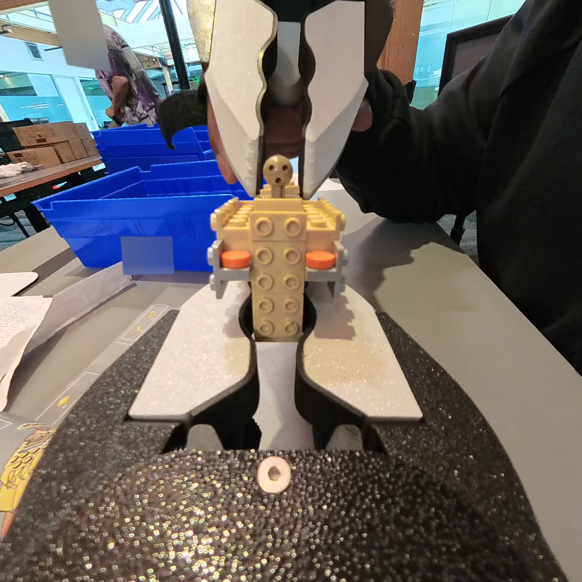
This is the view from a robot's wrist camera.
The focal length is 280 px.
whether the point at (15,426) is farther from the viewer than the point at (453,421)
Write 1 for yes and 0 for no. 1
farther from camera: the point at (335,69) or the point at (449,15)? the point at (449,15)
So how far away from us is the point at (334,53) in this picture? 11.8 centimeters
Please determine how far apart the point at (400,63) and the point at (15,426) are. 181.1 centimeters
